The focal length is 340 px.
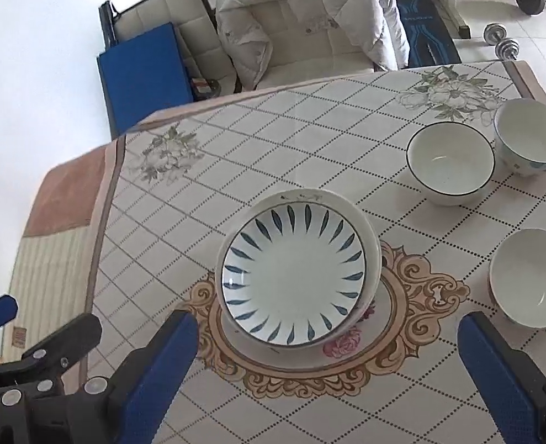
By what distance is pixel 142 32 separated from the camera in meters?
1.03

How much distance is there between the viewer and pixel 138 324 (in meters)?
0.48

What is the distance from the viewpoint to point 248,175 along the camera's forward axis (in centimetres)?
53.2

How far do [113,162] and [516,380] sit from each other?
0.77 meters

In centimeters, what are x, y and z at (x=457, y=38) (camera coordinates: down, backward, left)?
(-100.8, -144.9, -95.9)

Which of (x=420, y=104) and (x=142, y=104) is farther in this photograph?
(x=142, y=104)

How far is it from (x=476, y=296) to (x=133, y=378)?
1.228ft

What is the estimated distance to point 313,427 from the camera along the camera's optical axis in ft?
1.11

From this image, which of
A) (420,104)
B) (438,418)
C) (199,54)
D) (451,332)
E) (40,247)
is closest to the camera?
(438,418)

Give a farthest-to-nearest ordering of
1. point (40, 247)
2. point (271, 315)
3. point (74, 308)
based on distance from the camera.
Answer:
1. point (40, 247)
2. point (74, 308)
3. point (271, 315)

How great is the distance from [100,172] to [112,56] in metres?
0.58

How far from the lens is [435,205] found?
40.4 centimetres

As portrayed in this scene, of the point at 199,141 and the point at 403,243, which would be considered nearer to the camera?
the point at 403,243

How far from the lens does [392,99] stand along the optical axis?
1.647ft

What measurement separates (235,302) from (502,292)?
31.0 cm

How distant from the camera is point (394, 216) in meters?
0.42

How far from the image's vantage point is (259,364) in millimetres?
396

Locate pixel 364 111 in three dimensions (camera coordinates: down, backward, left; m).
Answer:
(-0.176, -0.509, -0.142)

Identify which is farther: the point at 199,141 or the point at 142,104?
the point at 142,104

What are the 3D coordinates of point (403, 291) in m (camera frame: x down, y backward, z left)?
(0.082, -0.372, -0.151)

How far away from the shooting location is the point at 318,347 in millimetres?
380

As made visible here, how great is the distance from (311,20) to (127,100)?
0.66 meters

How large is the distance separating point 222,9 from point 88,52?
1.608ft
